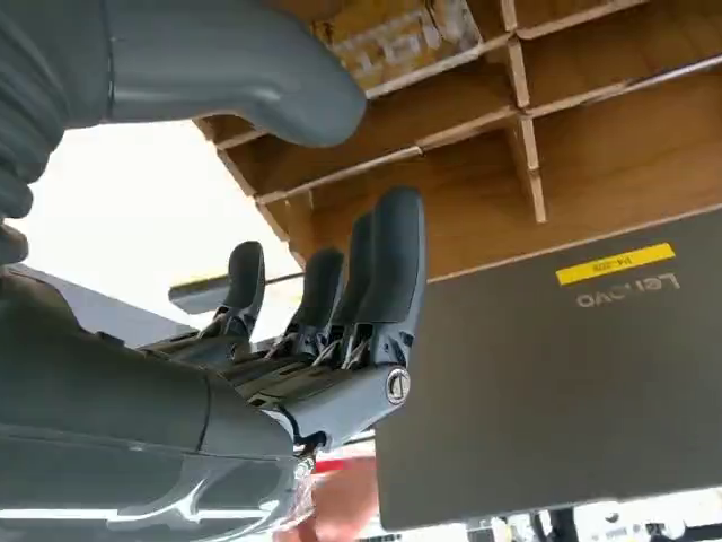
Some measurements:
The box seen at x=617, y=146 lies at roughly 21 centimetres from the camera.
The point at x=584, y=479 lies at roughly 26 centimetres from the camera.
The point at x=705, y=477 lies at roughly 24 centimetres from the camera.
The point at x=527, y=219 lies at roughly 20 centimetres from the camera.
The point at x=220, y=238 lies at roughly 43 centimetres from the camera.
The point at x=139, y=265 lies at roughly 45 centimetres from the camera.
